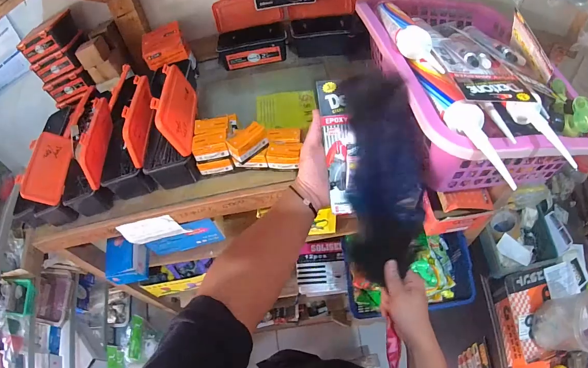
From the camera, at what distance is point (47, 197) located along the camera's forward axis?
16.45 inches

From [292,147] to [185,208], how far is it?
0.193 metres

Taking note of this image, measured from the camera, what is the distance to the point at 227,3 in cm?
59.9

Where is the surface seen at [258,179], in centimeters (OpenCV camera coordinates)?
(-5.3, -0.7, 48.2)

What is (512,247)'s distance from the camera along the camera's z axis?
2.216 ft

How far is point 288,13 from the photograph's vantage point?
631mm

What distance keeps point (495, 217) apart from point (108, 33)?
41.85 inches

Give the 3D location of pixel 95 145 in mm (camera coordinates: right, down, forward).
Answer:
(-303, -71, 419)

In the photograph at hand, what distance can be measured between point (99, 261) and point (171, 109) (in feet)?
1.591

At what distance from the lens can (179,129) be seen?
418 mm

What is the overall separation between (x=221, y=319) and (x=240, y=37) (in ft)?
1.932

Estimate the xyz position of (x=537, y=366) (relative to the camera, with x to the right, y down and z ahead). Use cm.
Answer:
(60.8, 41.8, 51.0)

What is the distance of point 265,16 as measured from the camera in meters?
0.625

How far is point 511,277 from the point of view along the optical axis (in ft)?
2.191

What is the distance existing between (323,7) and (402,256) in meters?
0.544

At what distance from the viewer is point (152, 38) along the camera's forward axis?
1.944 feet

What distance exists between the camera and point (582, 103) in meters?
0.269

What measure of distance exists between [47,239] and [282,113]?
584mm
